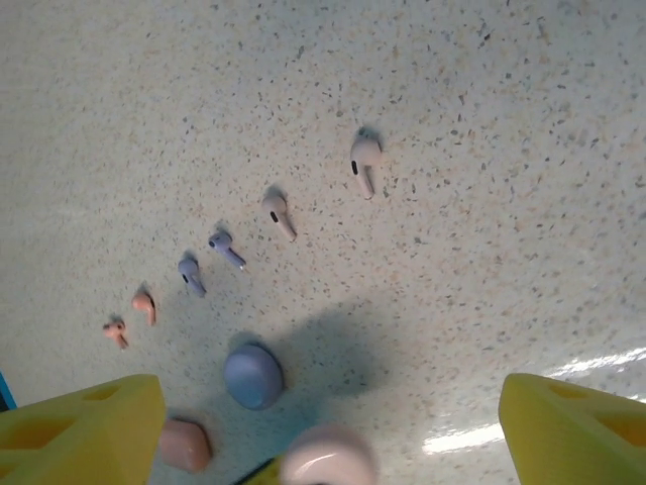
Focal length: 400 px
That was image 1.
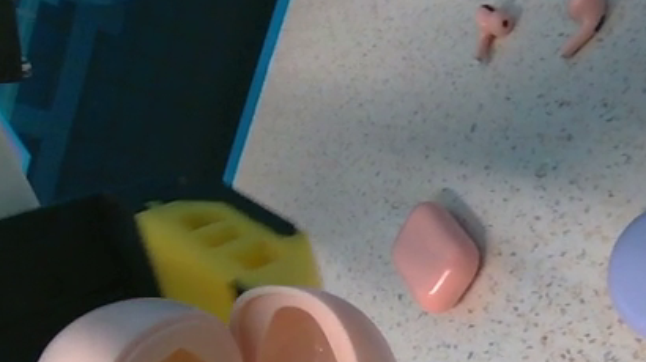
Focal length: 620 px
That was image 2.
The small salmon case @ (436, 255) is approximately four centimetres in width.
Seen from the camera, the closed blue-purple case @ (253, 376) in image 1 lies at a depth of twenty-eight centimetres.
